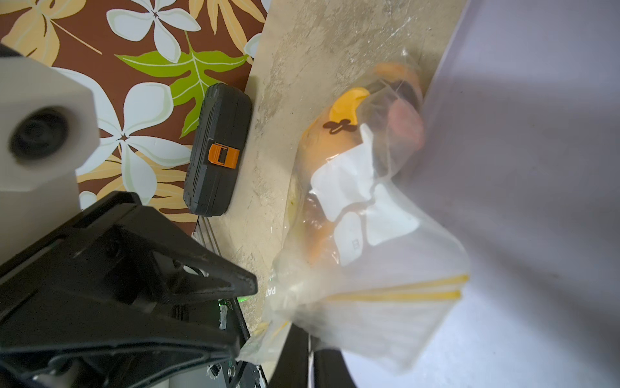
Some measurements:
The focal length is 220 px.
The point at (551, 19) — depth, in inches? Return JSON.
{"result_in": 4.8}

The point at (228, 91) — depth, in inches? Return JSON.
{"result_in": 15.9}

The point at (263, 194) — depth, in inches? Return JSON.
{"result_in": 13.9}

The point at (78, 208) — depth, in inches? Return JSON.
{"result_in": 4.7}

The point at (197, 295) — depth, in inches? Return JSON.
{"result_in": 5.5}

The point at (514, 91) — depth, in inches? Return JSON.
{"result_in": 5.1}

